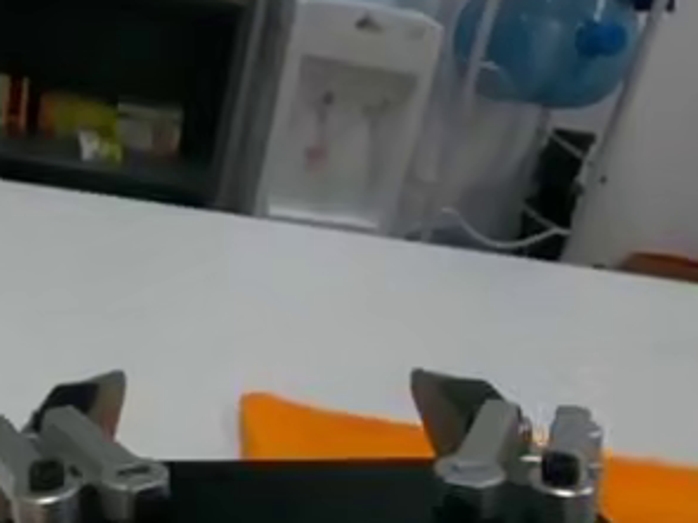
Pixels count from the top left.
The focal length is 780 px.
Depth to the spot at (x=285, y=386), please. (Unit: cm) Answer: approx. 42.3cm
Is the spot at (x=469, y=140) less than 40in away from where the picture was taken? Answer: no
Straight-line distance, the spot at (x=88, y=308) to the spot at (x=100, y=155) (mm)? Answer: approx. 1168mm
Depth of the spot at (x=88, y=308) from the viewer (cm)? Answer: approx. 43.5cm
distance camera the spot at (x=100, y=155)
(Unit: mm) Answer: approx. 1520mm
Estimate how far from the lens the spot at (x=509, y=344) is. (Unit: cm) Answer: approx. 53.6cm
